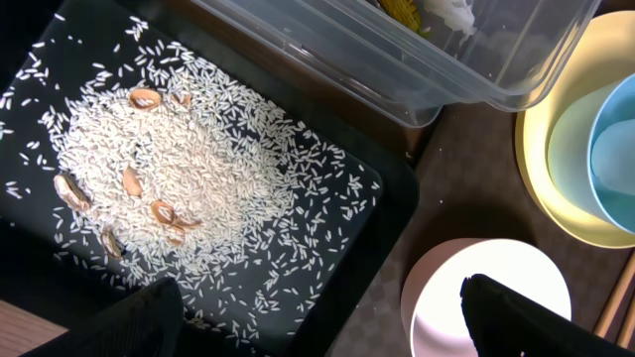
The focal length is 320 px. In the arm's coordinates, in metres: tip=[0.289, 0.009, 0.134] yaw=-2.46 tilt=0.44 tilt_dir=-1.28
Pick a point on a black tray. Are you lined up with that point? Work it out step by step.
Black tray: pixel (34, 272)
Where the gripper would land: (284, 215)
Offset right in the picture ≈ -0.161 m
Offset up in the picture ≈ -0.035 m
Picture right, in the arm's axes = (cos(yaw), sin(yaw)) = (cos(-2.46), sin(-2.46)) = (-0.777, -0.630)
Picture up, in the arm's axes = (-sin(yaw), cos(yaw)) = (0.630, -0.777)
Move = offset right · picture right + offset up · picture up = -0.161 · (-0.777, -0.630) + (-0.035) · (0.630, -0.777) = (0.103, 0.129) m
New position = tip + move = (0.289, 0.009) + (0.103, 0.129) = (0.392, 0.138) m
Length of the move = √(0.103² + 0.129²) = 0.165 m
Lined up (within 0.02 m)? 0.165 ≥ 0.02, so no
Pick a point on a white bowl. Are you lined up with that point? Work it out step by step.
White bowl: pixel (506, 259)
Where the gripper would land: (284, 215)
Offset right in the picture ≈ 0.163 m
Offset up in the picture ≈ -0.031 m
Picture right, in the arm's axes = (cos(yaw), sin(yaw)) = (cos(-2.46), sin(-2.46)) = (-0.777, -0.630)
Picture up, in the arm's axes = (-sin(yaw), cos(yaw)) = (0.630, -0.777)
Move = offset right · picture right + offset up · picture up = 0.163 · (-0.777, -0.630) + (-0.031) · (0.630, -0.777) = (-0.146, -0.079) m
New position = tip + move = (0.289, 0.009) + (-0.146, -0.079) = (0.143, -0.070) m
Length of the move = √((-0.146)² + (-0.079)²) = 0.166 m
Lined up (within 0.02 m)? 0.166 ≥ 0.02, so no
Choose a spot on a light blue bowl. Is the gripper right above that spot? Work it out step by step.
Light blue bowl: pixel (593, 201)
Where the gripper would land: (284, 215)
Offset right in the picture ≈ 0.211 m
Offset up in the picture ≈ 0.014 m
Picture right, in the arm's axes = (cos(yaw), sin(yaw)) = (cos(-2.46), sin(-2.46)) = (-0.777, -0.630)
Picture up, in the arm's axes = (-sin(yaw), cos(yaw)) = (0.630, -0.777)
Move = offset right · picture right + offset up · picture up = 0.211 · (-0.777, -0.630) + 0.014 · (0.630, -0.777) = (-0.155, -0.144) m
New position = tip + move = (0.289, 0.009) + (-0.155, -0.144) = (0.134, -0.135) m
Length of the move = √((-0.155)² + (-0.144)²) = 0.212 m
Lined up (within 0.02 m)? 0.212 ≥ 0.02, so no
